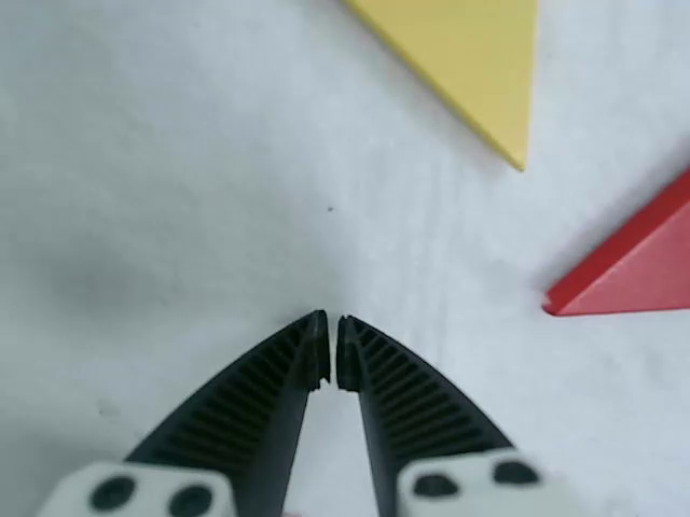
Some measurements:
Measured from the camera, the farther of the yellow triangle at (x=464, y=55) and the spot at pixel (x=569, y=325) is the spot at pixel (x=569, y=325).
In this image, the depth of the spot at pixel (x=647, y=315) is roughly 12.4 cm.
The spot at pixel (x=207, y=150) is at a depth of 10.9 cm.
